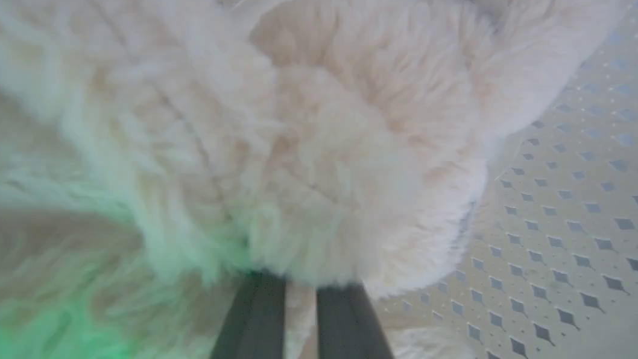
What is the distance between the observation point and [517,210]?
0.180m

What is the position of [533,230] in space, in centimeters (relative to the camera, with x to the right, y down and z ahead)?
(12.0, 2.9, 16.7)

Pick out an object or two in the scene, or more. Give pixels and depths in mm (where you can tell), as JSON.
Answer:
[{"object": "plush toy", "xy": [312, 148]}, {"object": "basket", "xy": [589, 221], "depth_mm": 148}]

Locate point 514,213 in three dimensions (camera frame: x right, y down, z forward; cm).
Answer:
(11.8, 2.1, 18.0)

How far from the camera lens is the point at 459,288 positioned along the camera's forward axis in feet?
0.569

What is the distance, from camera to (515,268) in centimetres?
16.2

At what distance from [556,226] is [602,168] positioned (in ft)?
0.119

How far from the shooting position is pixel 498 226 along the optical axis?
183mm

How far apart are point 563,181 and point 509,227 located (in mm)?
38

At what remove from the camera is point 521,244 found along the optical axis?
0.549ft

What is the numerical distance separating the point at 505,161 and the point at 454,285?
0.090m

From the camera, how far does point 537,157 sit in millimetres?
181

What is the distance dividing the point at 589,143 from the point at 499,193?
0.055 metres

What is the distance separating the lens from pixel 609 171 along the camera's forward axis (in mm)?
145

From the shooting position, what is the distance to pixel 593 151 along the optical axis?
0.506 ft
